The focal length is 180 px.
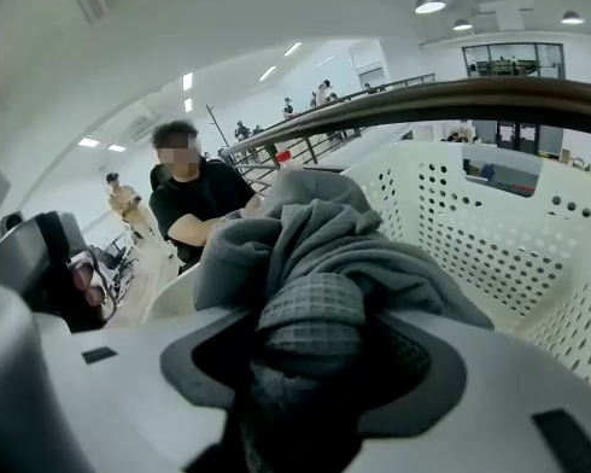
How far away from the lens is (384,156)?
0.672ft

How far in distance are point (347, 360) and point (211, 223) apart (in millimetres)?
775

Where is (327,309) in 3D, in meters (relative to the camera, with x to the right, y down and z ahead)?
(0.015, 0.035, 0.083)

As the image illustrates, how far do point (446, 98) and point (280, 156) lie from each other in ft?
1.164

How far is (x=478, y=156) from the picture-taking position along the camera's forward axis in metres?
0.124

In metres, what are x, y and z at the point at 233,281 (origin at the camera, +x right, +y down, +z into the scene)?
(-0.037, 0.027, 0.106)

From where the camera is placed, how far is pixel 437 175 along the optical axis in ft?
0.577

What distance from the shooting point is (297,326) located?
8.2cm

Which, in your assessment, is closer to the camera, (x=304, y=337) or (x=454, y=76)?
(x=304, y=337)

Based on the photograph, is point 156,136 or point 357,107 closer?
point 357,107

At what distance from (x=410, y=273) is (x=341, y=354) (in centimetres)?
5.9

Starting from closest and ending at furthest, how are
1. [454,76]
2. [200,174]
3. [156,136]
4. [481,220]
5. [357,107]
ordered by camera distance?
[481,220]
[357,107]
[156,136]
[200,174]
[454,76]

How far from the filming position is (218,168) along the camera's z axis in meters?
0.898

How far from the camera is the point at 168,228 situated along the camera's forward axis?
72.3 centimetres

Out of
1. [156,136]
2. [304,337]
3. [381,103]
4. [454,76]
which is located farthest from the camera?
[454,76]

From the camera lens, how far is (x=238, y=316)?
0.088 m

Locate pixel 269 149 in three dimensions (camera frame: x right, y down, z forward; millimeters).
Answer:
(-160, -506, 979)

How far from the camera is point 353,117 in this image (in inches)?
16.17

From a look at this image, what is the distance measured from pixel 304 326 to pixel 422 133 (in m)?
7.133

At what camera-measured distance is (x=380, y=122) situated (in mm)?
366

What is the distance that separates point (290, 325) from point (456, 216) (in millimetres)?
240

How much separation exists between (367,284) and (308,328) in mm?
42

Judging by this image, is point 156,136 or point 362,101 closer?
point 362,101
